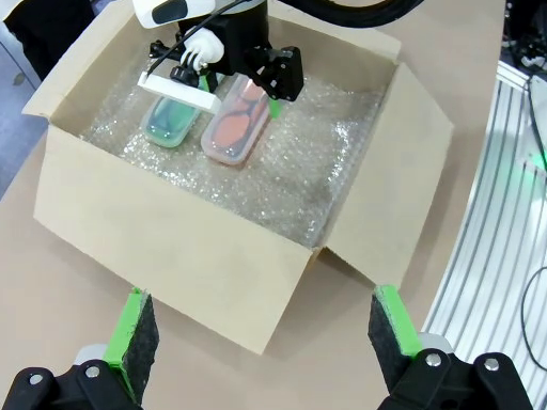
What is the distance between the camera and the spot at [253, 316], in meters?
0.383 meters.
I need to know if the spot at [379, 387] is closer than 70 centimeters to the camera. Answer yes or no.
Yes.
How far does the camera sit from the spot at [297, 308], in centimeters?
43.8 centimeters.
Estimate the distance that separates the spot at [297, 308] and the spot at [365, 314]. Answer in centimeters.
8.1 centimeters.
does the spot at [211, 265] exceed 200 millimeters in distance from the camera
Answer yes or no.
Yes.
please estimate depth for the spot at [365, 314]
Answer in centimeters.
43.6 centimeters.
